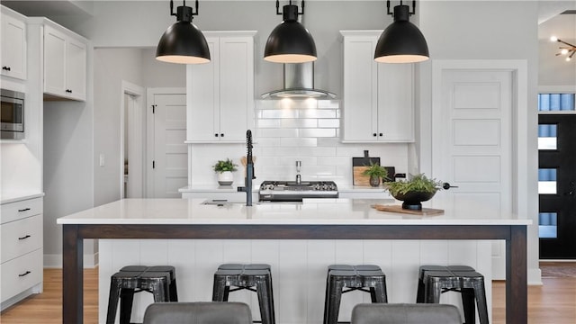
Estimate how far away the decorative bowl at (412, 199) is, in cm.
308.8
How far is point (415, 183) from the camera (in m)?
3.070
